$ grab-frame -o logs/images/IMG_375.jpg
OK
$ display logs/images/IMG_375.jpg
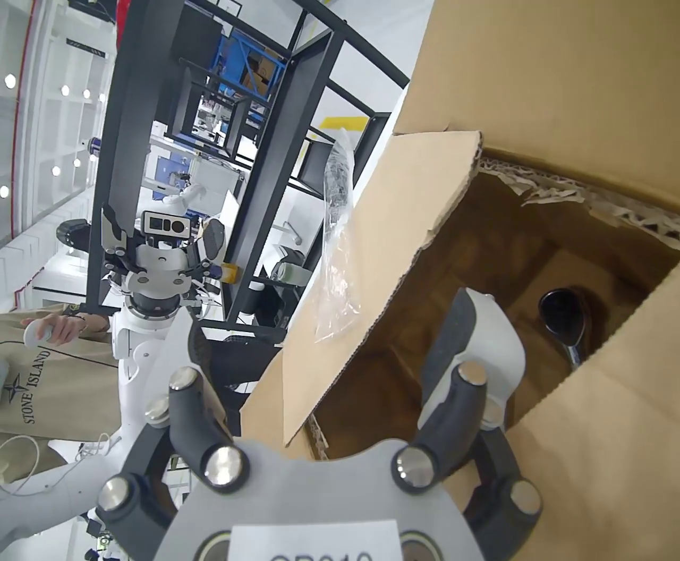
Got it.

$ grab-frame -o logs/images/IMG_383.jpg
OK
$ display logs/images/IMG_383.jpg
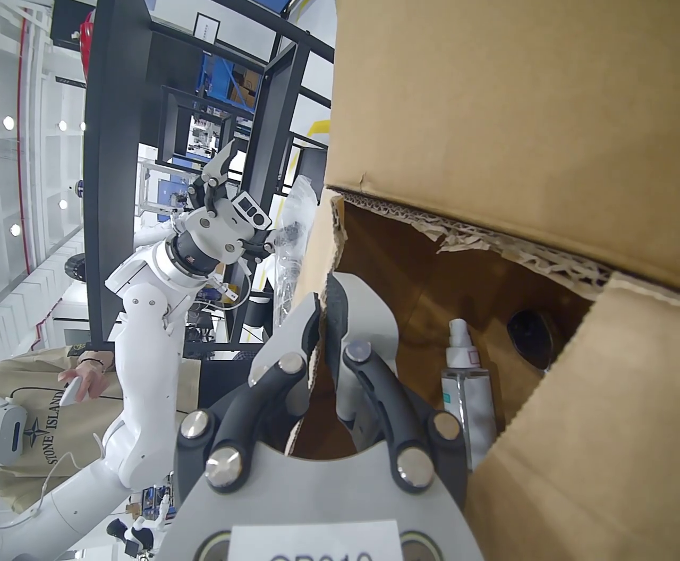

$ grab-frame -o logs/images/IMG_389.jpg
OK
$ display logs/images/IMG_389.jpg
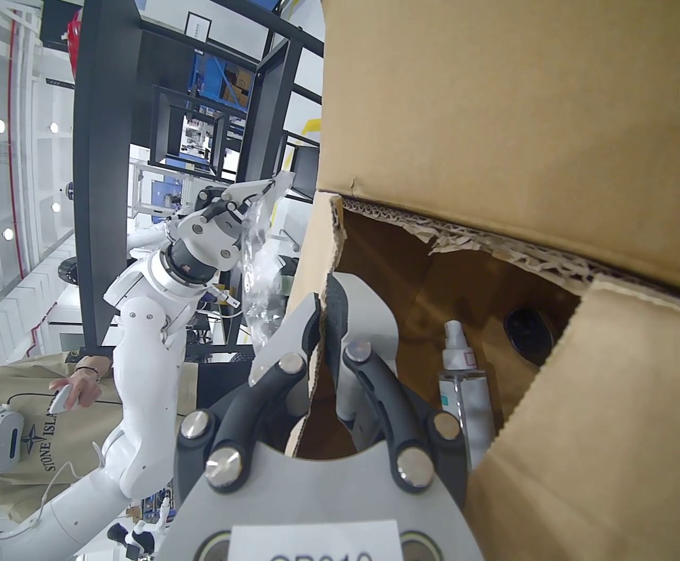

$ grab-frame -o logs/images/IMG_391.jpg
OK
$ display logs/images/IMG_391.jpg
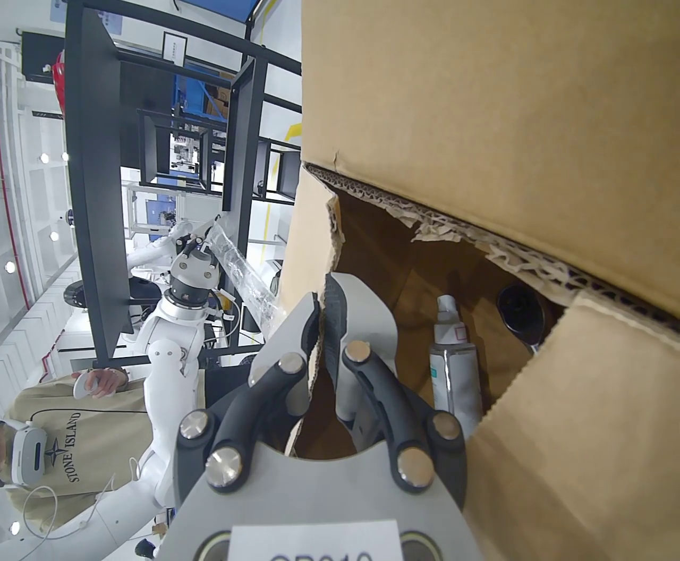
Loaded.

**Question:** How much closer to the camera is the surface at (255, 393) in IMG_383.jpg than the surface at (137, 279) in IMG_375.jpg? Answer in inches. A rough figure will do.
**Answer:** 9

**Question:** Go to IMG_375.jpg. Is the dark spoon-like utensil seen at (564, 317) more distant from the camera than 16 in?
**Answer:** No.

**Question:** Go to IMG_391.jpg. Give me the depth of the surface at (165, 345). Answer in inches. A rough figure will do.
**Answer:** 17

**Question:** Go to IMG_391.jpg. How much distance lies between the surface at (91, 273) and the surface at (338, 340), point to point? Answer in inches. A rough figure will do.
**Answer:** 28

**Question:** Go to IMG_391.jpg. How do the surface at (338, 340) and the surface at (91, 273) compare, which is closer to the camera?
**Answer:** surface at (338, 340)

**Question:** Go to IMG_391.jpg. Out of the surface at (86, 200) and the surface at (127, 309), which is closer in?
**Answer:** surface at (86, 200)

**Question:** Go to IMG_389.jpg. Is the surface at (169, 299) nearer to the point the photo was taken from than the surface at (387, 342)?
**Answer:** No.

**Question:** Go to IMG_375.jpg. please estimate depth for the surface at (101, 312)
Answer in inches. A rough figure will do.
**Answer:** 24

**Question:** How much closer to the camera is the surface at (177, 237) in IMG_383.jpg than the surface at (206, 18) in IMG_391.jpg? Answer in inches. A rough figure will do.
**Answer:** 93

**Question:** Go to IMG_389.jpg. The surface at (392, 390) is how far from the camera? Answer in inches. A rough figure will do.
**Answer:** 3

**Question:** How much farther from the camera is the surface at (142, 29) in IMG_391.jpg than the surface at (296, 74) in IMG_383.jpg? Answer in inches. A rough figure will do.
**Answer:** 76

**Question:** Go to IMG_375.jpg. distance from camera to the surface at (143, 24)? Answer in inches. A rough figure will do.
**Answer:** 15

